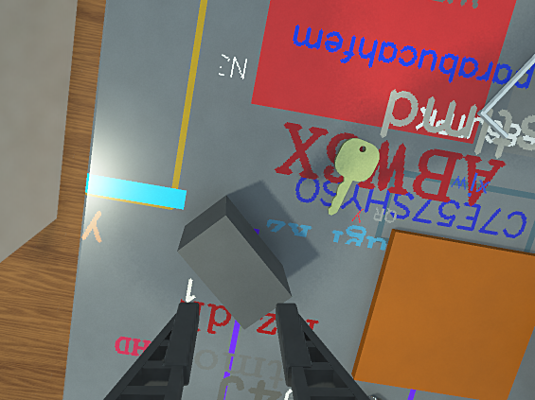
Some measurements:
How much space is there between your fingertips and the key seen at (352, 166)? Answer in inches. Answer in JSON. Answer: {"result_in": 5.3}
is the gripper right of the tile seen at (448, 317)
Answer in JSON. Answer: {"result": false}
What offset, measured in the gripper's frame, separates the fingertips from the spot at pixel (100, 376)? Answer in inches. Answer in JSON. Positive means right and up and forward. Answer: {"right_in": -3.7, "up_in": -4.6, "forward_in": 4.3}
